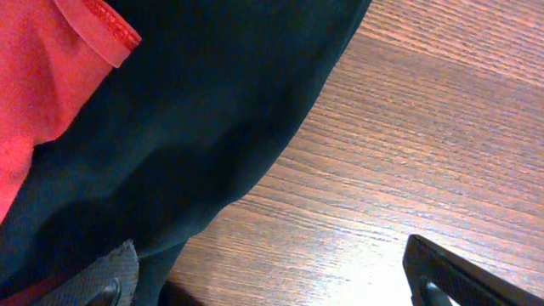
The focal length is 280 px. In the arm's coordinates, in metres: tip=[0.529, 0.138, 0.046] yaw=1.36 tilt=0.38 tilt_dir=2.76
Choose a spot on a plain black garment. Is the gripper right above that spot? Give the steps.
Plain black garment: pixel (182, 130)
Spot straight below the gripper: (264, 208)
Gap right in the image: about -0.038 m
Gap up in the image: about 0.041 m
Image right, in the arm's axes = (cos(yaw), sin(yaw)) = (cos(1.36), sin(1.36)) = (0.209, 0.978)
Image up, in the arm's axes = (-sin(yaw), cos(yaw)) = (-0.978, 0.209)
Move = gap right * image right + gap up * image up = -0.038 * (0.209, 0.978) + 0.041 * (-0.978, 0.209) = (-0.048, -0.029) m
Goal = tip + move = (0.529, 0.138) + (-0.048, -0.029) = (0.481, 0.109) m
Distance to move = sqrt((-0.048)^2 + (-0.029)^2) = 0.056 m
Lined up (within 0.02 m)? 0.056 >= 0.02, so no
